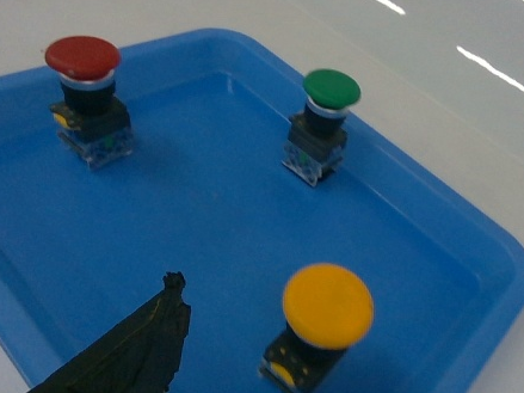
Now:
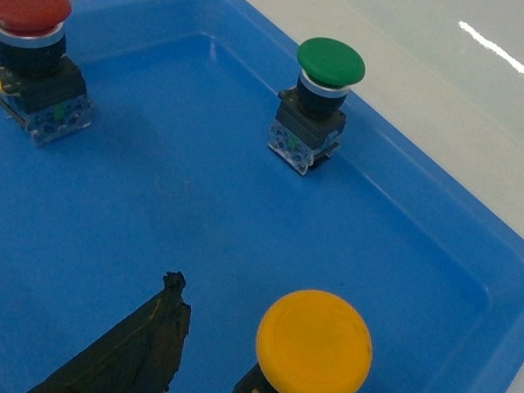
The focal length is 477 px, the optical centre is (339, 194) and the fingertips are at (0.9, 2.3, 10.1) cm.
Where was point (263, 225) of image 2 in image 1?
[280, 228]
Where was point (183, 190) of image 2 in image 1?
[211, 202]
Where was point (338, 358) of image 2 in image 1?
[347, 313]
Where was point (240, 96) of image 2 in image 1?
[255, 122]
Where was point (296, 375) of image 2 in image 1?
[315, 324]
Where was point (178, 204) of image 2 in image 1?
[208, 214]
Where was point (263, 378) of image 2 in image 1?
[289, 332]
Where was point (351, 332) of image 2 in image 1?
[356, 294]
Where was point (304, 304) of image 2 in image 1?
[318, 274]
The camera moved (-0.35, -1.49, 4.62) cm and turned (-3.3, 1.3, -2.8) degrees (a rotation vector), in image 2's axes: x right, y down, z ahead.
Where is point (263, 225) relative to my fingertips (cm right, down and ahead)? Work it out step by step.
Same point in image 1: (280, 228)
Lens distortion: small
With the camera's turn undone = (280, 228) rotated by (3.3, -1.3, 2.8) degrees = (268, 197)
Shift in y = 197 - 225 = -28 px
Pixels from centre = 197 - 194 = 3 px
Depth = (focal length · move down - pixels from centre · move ahead) / shift = (477 · (-1.49) - 3 · 4.62) / (-28) = (-710.73 - 13.86) / (-28) = -724.59 / (-28) = 25.9 cm
Right of the camera = (x - centre x) · depth / focal length = (263 - 339) · 25.9 / 477 = -4.1 cm
Down from the camera = (y - centre y) · depth / focal length = (225 - 194) · 25.9 / 477 = 1.7 cm
From the fingertips = (right, down, depth) - fingertips = (-4.1, 1.7, 25.9) - (0.9, 2.3, 10.1) = (-5.0, -0.6, 15.8) cm
Would closing now pinch that exact spot? no
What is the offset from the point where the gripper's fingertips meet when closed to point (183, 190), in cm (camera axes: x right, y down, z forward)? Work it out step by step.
Same point in image 1: (211, 202)
Lens distortion: small
With the camera's turn undone = (211, 202) rotated by (3.3, -1.3, 2.8) degrees = (200, 168)
Shift in y = 168 - 190 = -22 px
Pixels from centre = 168 - 194 = -26 px
Depth = (focal length · move down - pixels from centre · move ahead) / shift = (477 · (-1.49) - (-26) · 4.62) / (-22) = (-710.73 - (-120.12)) / (-22) = -590.61 / (-22) = 26.8 cm
Right of the camera = (x - centre x) · depth / focal length = (183 - 339) · 26.8 / 477 = -8.8 cm
Down from the camera = (y - centre y) · depth / focal length = (190 - 194) · 26.8 / 477 = -0.2 cm
From the fingertips = (right, down, depth) - fingertips = (-8.8, -0.2, 26.8) - (0.9, 2.3, 10.1) = (-9.7, -2.5, 16.7) cm
Would closing now pinch that exact spot? no
